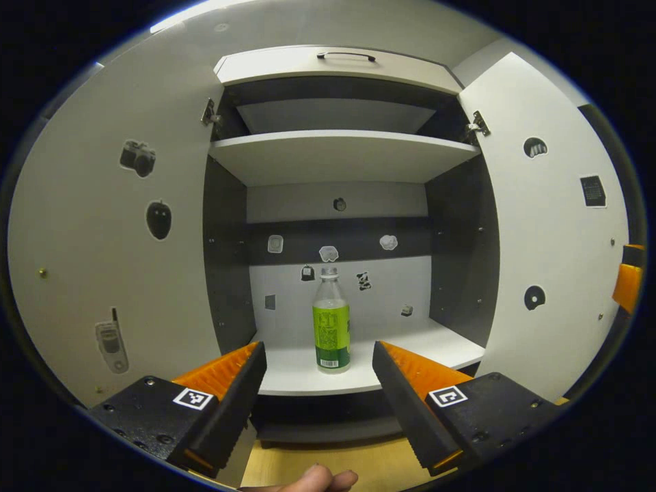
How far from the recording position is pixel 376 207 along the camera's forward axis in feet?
1.777

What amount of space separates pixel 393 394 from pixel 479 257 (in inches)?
14.55

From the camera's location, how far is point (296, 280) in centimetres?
51.9

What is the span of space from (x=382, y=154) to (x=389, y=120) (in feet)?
0.710

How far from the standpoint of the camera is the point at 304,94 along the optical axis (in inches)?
13.56

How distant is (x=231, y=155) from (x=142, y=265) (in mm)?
267

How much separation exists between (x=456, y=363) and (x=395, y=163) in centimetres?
45.8

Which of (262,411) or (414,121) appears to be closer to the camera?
(262,411)

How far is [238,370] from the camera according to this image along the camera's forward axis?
4.09 inches

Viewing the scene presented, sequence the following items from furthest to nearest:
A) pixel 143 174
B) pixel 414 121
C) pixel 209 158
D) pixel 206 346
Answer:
pixel 414 121 > pixel 209 158 > pixel 206 346 > pixel 143 174

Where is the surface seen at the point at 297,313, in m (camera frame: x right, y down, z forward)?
(-0.075, 0.192, 0.522)

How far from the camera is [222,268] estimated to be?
0.345 m

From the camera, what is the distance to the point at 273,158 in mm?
357

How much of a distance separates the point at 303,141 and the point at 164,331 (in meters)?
0.339

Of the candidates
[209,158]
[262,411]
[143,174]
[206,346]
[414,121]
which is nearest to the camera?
[143,174]

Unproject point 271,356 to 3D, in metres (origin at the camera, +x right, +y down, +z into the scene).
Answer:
(-0.114, 0.260, 0.388)

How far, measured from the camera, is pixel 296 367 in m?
0.344

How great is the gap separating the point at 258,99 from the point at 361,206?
380 millimetres

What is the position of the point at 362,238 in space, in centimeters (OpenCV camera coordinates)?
(8.6, -2.2, 53.7)

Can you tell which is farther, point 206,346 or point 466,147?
point 466,147

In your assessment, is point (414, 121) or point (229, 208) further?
point (414, 121)

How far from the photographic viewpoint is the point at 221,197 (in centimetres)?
34.6

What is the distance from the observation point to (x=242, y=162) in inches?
13.98
